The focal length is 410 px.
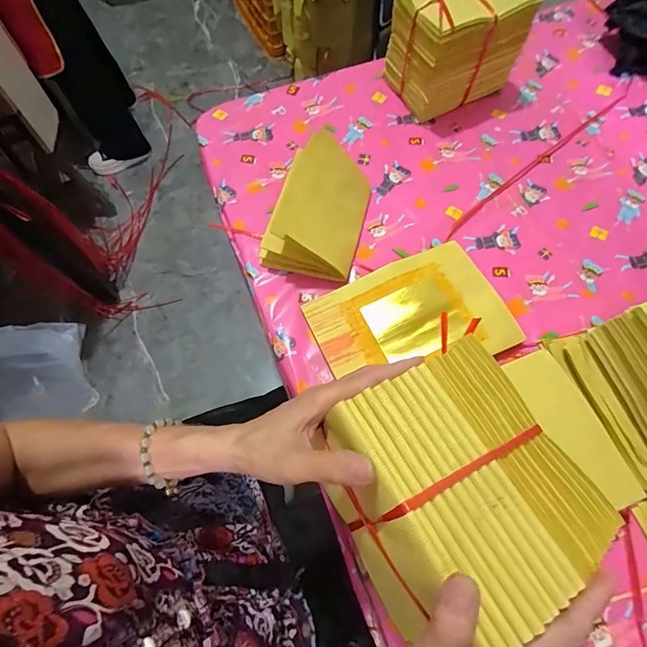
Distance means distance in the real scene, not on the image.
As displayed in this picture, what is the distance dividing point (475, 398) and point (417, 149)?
1.493 feet

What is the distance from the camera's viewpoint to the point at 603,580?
0.244 meters

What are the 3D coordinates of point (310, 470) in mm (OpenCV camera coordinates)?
(-8, 94, 260)

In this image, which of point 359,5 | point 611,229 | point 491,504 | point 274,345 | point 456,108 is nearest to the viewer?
point 491,504

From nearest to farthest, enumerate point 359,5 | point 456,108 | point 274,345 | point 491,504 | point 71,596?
point 71,596, point 491,504, point 274,345, point 456,108, point 359,5

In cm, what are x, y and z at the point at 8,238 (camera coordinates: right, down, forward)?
(-80.7, -21.9, 103.9)

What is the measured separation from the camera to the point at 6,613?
0.616ft

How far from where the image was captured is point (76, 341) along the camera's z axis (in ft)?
2.766

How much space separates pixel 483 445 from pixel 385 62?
0.620 metres

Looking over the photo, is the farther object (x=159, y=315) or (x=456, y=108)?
(x=159, y=315)

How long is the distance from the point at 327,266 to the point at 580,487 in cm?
34.5

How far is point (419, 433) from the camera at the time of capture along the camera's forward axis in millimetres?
269

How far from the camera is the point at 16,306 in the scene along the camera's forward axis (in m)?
1.171

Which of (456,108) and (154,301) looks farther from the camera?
(154,301)

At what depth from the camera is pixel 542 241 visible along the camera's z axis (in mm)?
555

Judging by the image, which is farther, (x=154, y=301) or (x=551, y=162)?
(x=154, y=301)

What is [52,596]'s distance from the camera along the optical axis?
0.687 feet

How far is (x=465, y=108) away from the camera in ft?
2.100

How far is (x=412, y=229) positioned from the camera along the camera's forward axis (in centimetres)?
56.0

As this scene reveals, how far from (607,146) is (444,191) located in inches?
10.70

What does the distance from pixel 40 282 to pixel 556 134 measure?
4.263 feet

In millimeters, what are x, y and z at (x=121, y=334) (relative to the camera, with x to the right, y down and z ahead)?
(-648, 35, 1303)

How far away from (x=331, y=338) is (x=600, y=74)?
641 millimetres
